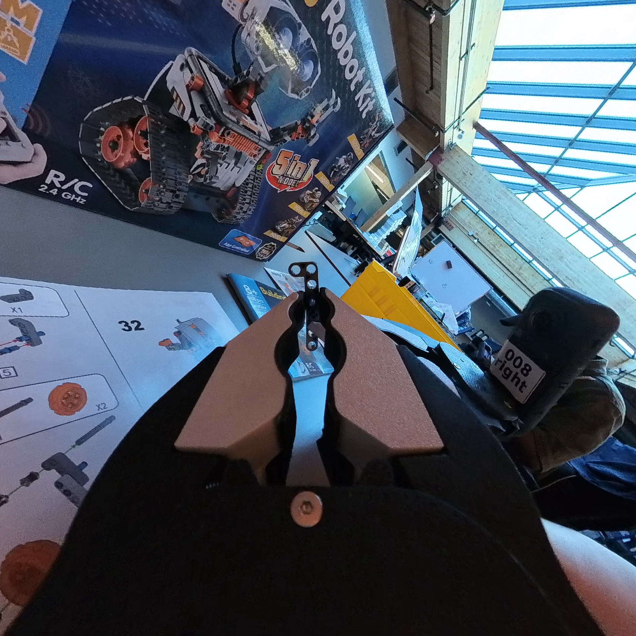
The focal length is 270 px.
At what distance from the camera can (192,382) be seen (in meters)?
0.081

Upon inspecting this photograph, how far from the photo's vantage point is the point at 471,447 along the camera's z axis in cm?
6.4

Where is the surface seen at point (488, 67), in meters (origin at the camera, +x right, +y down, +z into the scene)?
(2.816, -4.123, 4.586)

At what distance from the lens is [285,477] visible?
0.161m

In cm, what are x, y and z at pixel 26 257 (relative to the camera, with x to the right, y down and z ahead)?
(-14.5, -3.0, 13.4)

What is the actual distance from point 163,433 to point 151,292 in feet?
0.468

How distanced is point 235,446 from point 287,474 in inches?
4.72

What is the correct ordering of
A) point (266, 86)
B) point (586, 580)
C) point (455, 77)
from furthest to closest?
1. point (455, 77)
2. point (586, 580)
3. point (266, 86)

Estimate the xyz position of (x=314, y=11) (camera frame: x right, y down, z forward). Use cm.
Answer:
(-0.3, -19.3, 17.4)

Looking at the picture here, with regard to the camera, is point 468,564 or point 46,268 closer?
point 468,564

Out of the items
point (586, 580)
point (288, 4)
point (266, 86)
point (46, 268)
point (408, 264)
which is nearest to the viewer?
point (46, 268)

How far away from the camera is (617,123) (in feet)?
13.944

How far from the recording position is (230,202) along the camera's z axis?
25.5cm

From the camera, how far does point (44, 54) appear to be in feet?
0.406

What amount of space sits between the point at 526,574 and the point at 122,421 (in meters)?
0.136

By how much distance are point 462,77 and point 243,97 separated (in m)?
5.992

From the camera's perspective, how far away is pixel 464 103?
498.7 cm

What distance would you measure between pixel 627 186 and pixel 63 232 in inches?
299.66

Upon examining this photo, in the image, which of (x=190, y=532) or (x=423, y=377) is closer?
(x=190, y=532)

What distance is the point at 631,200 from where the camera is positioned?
486.8 cm

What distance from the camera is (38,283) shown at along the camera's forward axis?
0.417 ft

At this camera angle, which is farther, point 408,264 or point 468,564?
point 408,264

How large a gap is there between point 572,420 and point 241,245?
107.4 centimetres
